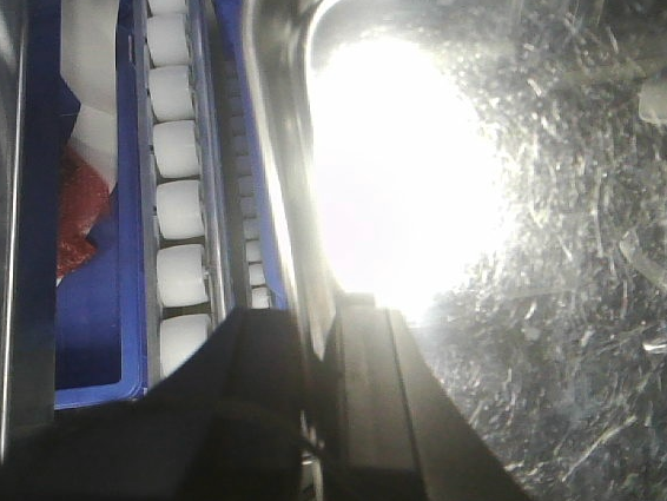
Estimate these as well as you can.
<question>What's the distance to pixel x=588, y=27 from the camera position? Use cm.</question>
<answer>17.0 centimeters</answer>
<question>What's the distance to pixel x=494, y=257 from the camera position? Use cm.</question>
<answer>17.5 centimeters</answer>
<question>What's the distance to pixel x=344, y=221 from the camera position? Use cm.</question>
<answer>17.2 centimeters</answer>
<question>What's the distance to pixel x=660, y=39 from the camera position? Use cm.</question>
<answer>17.5 centimeters</answer>
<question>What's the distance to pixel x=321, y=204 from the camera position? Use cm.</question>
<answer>16.8 centimeters</answer>
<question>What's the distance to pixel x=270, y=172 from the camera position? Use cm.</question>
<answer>13.8 centimeters</answer>
